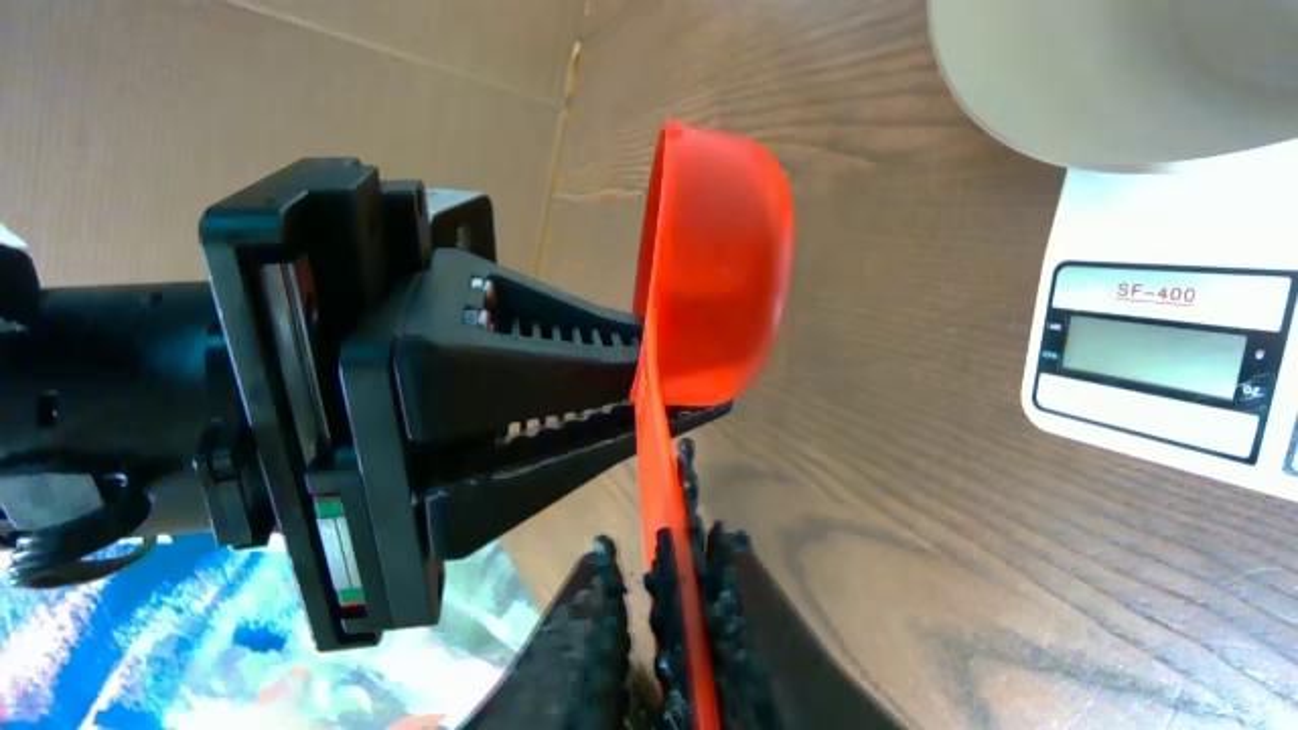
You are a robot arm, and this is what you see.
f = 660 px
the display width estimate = 19 mm.
